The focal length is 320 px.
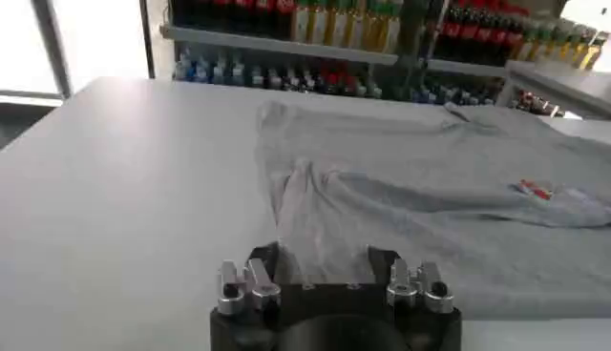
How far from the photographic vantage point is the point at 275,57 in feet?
3.994

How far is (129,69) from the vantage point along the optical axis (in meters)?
1.742

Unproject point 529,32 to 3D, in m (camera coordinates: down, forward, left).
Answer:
(-0.530, 1.127, -0.805)

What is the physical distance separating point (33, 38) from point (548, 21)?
2.407 meters

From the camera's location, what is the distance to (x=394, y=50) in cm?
125.7

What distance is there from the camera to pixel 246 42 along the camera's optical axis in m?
1.104

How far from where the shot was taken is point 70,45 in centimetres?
162.8

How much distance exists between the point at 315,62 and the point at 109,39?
3.842ft

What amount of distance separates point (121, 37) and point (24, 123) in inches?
25.74

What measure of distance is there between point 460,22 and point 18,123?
2.100 metres

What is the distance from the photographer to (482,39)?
1222 mm

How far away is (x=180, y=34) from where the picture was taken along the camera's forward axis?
105.4 centimetres

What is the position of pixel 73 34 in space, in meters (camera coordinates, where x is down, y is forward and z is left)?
(-0.742, 1.600, 1.190)

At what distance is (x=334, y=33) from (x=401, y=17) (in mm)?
280

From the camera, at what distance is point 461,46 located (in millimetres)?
1251

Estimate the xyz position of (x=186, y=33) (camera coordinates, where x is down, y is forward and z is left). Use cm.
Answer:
(-49.1, 105.5, 40.4)

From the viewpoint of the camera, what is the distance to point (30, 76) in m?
1.715
